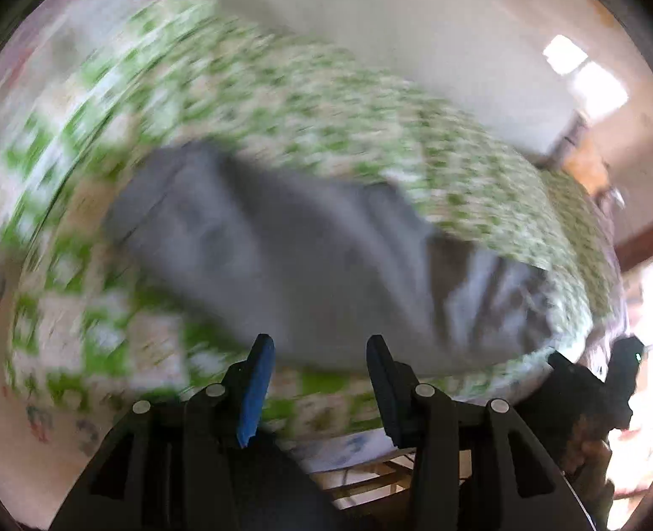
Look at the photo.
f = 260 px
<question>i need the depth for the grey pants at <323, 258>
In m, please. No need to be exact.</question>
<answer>0.21 meters.</answer>
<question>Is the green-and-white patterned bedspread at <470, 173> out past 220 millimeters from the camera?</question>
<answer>Yes.</answer>
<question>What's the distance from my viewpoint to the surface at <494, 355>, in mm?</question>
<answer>247 millimeters.</answer>
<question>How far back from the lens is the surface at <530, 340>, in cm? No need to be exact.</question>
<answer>28 centimeters.</answer>
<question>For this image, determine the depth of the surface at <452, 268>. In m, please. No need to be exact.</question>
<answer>0.27 meters.</answer>
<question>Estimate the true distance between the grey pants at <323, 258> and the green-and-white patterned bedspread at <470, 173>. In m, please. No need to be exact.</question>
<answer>0.34 meters.</answer>
